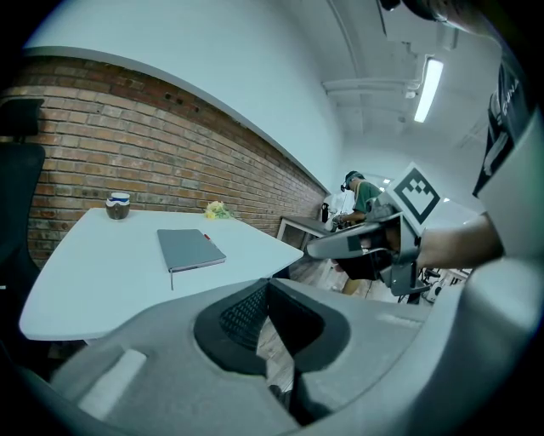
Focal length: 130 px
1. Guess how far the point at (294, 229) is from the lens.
Roughly 213.0 cm.
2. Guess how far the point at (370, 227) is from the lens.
Roughly 13.2 cm.
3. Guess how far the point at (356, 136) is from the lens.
Roughly 250.5 cm.
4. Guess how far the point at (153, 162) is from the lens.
Roughly 53.2 cm.
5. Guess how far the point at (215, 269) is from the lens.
Roughly 29.7 cm.
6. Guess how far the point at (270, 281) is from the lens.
Roughly 9.9 cm.
